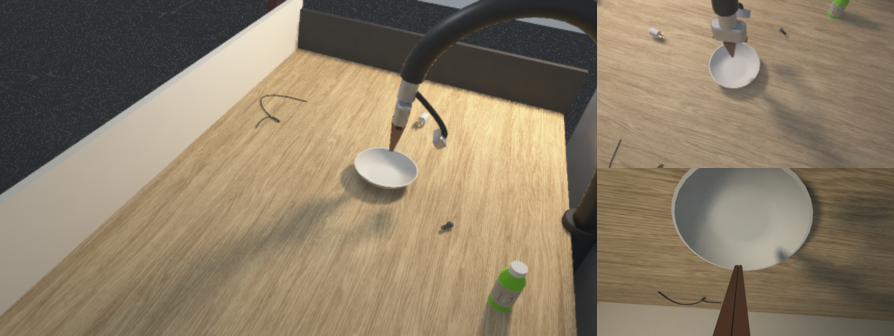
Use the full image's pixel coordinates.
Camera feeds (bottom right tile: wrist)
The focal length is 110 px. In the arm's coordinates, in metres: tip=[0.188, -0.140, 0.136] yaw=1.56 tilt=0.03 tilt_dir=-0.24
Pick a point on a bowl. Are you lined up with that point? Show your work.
Bowl: at (742, 215)
Going straight down, the gripper lands at: (742, 220)
Gap right in the image ≈ 0.000 m
Gap up in the image ≈ 0.008 m
Image right, in the arm's axes = (cos(yaw), sin(yaw)) = (cos(1.56), sin(1.56)) = (0.011, 1.000)
Image up, in the arm's axes = (-sin(yaw), cos(yaw)) = (-1.000, 0.011)
Move = gap right × image right + gap up × image up = 0.000 × (0.011, 1.000) + 0.008 × (-1.000, 0.011) = (-0.008, 0.000) m
Target = tip + move = (0.188, -0.140) + (-0.008, 0.000) = (0.180, -0.140) m
Distance to move = √((-0.008)² + 0.000²) = 0.008 m
Lined up (within 0.02 m)? 0.008 < 0.02, so yes
